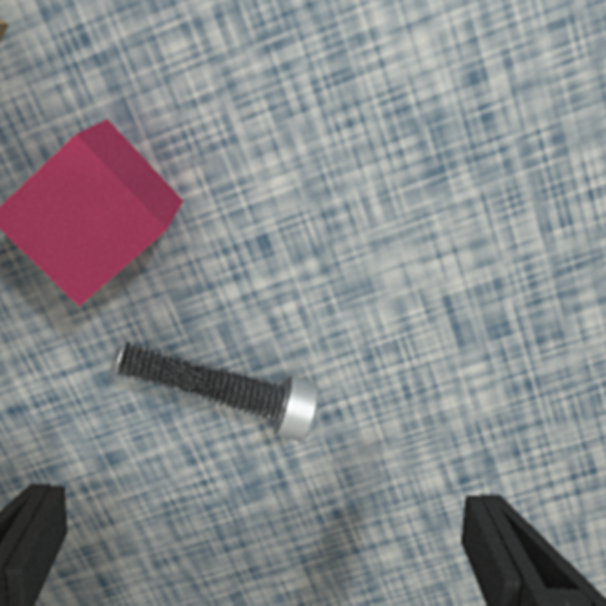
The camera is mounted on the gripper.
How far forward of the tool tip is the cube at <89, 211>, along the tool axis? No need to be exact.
0.02 m
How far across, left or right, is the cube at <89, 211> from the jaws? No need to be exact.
0.03 m to the left
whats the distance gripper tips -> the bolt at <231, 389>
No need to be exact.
0.03 m
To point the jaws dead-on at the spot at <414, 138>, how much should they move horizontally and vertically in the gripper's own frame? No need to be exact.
0.03 m to the right; 0.05 m up
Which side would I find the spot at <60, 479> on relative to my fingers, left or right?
left
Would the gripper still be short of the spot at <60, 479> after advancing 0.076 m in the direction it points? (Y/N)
N
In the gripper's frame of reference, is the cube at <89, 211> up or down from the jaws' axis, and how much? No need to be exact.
0.04 m up
